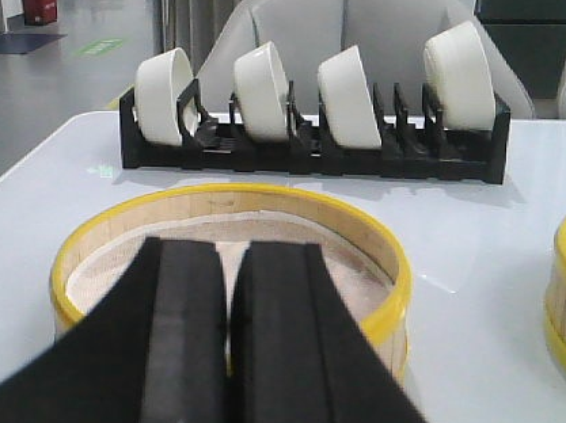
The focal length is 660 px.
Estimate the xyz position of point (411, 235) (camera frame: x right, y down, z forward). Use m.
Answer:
(0.112, 0.020, 0.597)

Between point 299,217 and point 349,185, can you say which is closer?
point 299,217

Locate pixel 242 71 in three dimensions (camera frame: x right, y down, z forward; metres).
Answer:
(-0.044, -0.152, 0.708)

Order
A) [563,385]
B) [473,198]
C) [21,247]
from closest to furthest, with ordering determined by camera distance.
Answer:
[563,385], [21,247], [473,198]

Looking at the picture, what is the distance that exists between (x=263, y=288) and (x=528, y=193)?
2.085ft

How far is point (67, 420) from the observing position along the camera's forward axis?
7.0 centimetres

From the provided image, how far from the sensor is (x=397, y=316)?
0.375 metres

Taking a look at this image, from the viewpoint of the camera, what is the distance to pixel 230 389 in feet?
0.275

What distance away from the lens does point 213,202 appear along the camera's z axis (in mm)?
526

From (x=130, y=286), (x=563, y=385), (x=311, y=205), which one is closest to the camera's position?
(x=130, y=286)

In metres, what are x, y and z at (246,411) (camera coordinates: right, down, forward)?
(-0.004, 0.022, 0.076)

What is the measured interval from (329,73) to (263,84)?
0.227 ft

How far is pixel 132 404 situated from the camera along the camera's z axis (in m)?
0.074

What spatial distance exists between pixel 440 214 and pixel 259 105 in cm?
21.4

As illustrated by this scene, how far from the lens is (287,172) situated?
71.9cm

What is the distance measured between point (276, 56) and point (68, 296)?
42.8 centimetres

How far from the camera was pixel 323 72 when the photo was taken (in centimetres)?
69.9

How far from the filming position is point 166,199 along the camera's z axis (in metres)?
0.508

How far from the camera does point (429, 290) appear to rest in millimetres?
516

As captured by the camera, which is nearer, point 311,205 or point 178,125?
point 311,205

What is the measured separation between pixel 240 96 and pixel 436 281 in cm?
29.3

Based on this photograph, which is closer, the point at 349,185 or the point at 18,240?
the point at 18,240

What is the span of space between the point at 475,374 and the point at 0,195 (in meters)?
0.471
